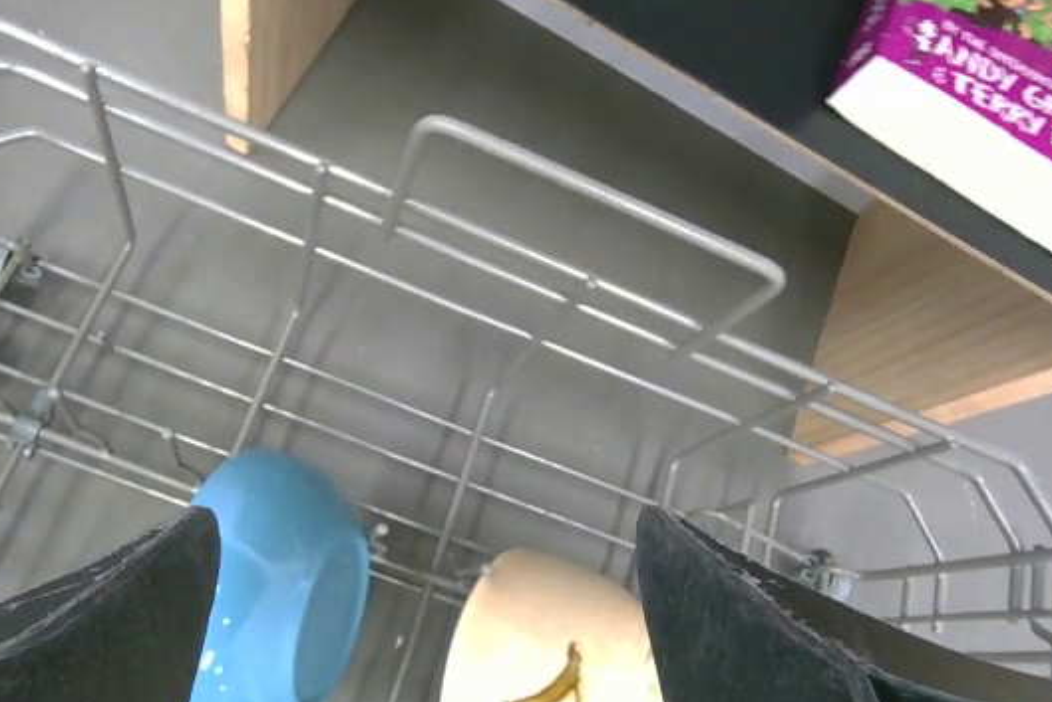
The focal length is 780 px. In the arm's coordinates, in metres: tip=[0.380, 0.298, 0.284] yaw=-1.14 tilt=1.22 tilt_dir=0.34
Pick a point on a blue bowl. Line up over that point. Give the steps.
Blue bowl: pixel (277, 599)
Where the gripper would land: (336, 598)
Error right in the picture ≈ -0.022 m
Error up in the picture ≈ -0.003 m
Picture right, in the arm's axes = (cos(yaw), sin(yaw)) = (cos(-1.14), sin(-1.14)) = (0.418, -0.909)
Picture up, in the arm's axes = (-sin(yaw), cos(yaw)) = (0.909, 0.418)
Move = error right × picture right + error up × picture up = -0.022 × (0.418, -0.909) + (-0.003) × (0.909, 0.418) = (-0.012, 0.019) m
Target = tip + move = (0.380, 0.298) + (-0.012, 0.019) = (0.368, 0.317) m
Distance to move = √((-0.012)² + 0.019²) = 0.022 m
Lined up already (within 0.02 m)? 0.022 ≥ 0.02, so no
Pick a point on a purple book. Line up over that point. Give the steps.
Purple book: pixel (983, 52)
Where the gripper would land: (336, 598)
Error right in the picture ≈ 0.192 m
Error up in the picture ≈ 0.171 m
Picture right, in the arm's axes = (cos(yaw), sin(yaw)) = (cos(-1.14), sin(-1.14)) = (0.418, -0.909)
Picture up, in the arm's axes = (-sin(yaw), cos(yaw)) = (0.909, 0.418)
Move = error right × picture right + error up × picture up = 0.192 × (0.418, -0.909) + 0.171 × (0.909, 0.418) = (0.236, -0.103) m
Target = tip + move = (0.380, 0.298) + (0.236, -0.103) = (0.616, 0.195) m
Distance to move = √(0.236² + (-0.103)²) = 0.257 m
Lined up already (within 0.02 m)? 0.257 ≥ 0.02, so no
